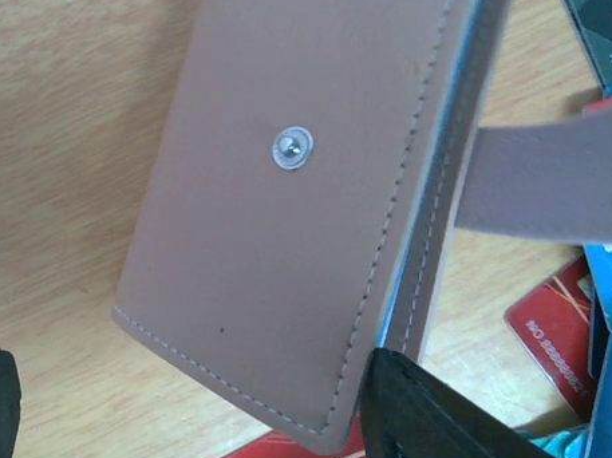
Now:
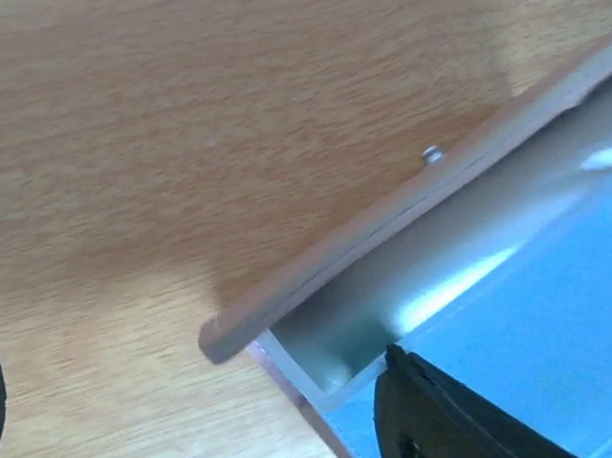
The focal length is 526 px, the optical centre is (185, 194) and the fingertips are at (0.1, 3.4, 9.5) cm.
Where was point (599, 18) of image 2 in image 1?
out of view
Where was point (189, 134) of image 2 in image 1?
out of view
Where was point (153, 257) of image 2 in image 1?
[31, 112]
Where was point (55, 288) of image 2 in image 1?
out of view
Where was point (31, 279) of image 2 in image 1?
out of view
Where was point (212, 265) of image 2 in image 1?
[87, 111]
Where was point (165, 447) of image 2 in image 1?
[71, 288]
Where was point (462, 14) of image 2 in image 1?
out of view
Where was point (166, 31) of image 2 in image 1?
out of view
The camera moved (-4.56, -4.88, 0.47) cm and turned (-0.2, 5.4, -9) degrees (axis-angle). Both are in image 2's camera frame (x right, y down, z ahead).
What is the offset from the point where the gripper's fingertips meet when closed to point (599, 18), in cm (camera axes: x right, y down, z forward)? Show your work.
Same point in image 1: out of view, so can't triangulate
Depth ≈ 15.4 cm
Right of the camera ≈ 12.3 cm
Down from the camera ≈ -5.2 cm
Offset = (right, down, depth) - fingertips = (12.3, -5.2, 15.4) - (0.1, 3.4, 9.5) = (12.2, -8.6, 5.9) cm
Is that point where the fingertips would close? no
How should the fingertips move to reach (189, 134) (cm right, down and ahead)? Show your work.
Same point in image 1: out of view, so can't triangulate
Depth ≈ 14.2 cm
Right of the camera = (x - centre x) × depth / focal length = (189 - 185) × 14.2 / 526 = 0.1 cm
Down from the camera = (y - centre y) × depth / focal length = (134 - 194) × 14.2 / 526 = -1.6 cm
Offset = (right, down, depth) - fingertips = (0.1, -1.6, 14.2) - (0.1, 3.4, 9.5) = (0.0, -5.0, 4.7) cm
Is that point where the fingertips would close? no
